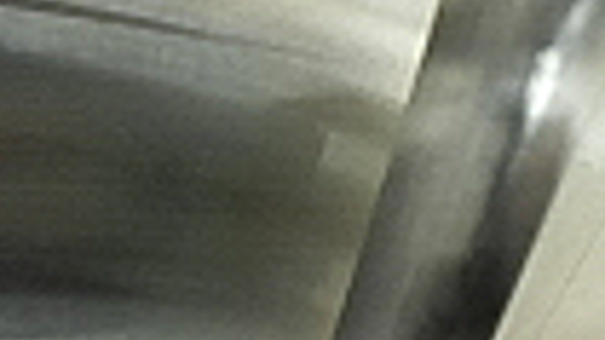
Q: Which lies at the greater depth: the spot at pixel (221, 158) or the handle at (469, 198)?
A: The spot at pixel (221, 158).
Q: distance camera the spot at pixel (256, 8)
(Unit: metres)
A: 0.165 m.
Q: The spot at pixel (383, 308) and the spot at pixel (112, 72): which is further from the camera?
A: The spot at pixel (112, 72).
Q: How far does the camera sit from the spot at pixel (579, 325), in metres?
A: 0.778 m.
